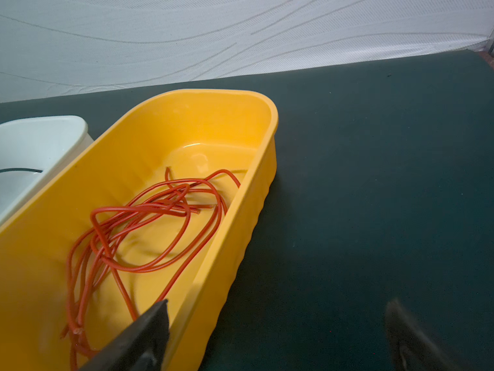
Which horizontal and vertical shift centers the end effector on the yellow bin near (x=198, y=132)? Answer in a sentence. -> Move the gripper 0.086 metres to the left and 0.030 metres up.
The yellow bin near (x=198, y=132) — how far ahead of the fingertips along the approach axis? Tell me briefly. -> Approx. 0.184 metres.
